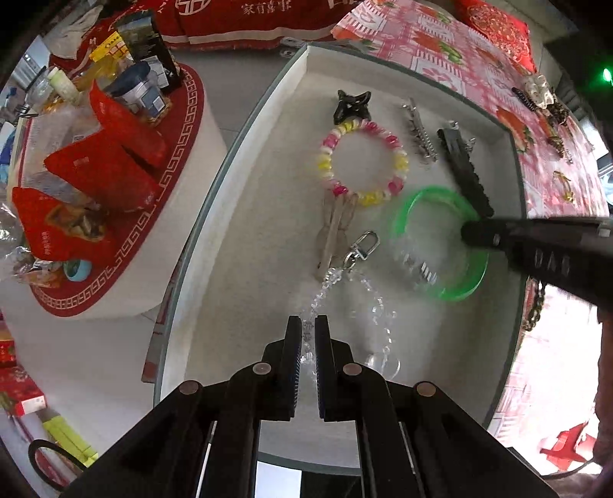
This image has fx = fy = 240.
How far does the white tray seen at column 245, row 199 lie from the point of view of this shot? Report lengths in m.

About 0.144 meters

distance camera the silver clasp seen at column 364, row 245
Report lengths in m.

About 0.141 meters

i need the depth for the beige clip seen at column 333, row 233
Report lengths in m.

About 0.139 meters

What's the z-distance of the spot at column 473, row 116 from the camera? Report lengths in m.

About 0.149 meters

